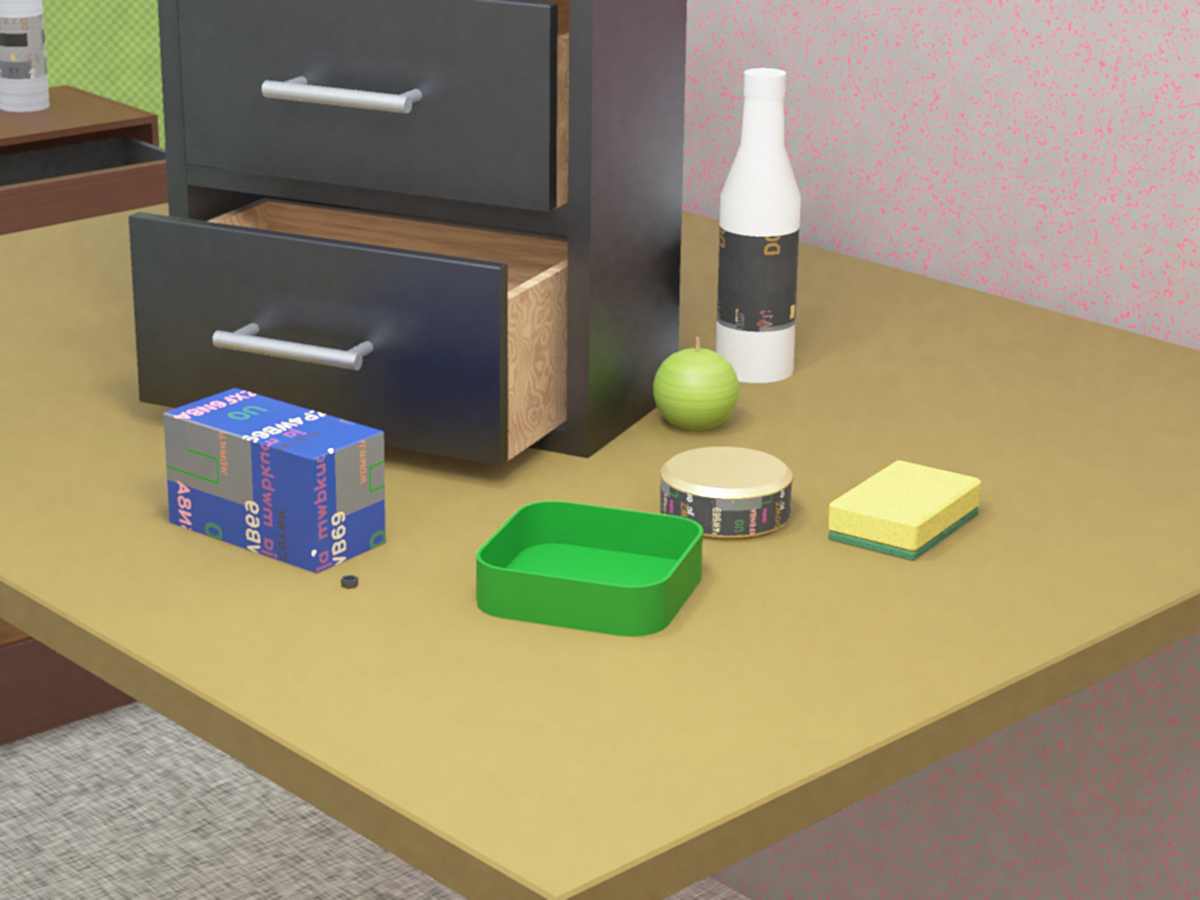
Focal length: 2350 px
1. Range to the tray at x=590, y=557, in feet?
4.8ft
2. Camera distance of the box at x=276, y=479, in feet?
4.7ft
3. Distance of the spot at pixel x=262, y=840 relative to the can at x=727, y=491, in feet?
4.0ft
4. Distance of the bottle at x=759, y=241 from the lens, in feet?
5.7ft
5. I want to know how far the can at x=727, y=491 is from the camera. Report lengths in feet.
4.9ft
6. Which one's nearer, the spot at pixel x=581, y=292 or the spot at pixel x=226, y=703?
The spot at pixel x=226, y=703
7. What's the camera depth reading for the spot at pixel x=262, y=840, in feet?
8.4ft
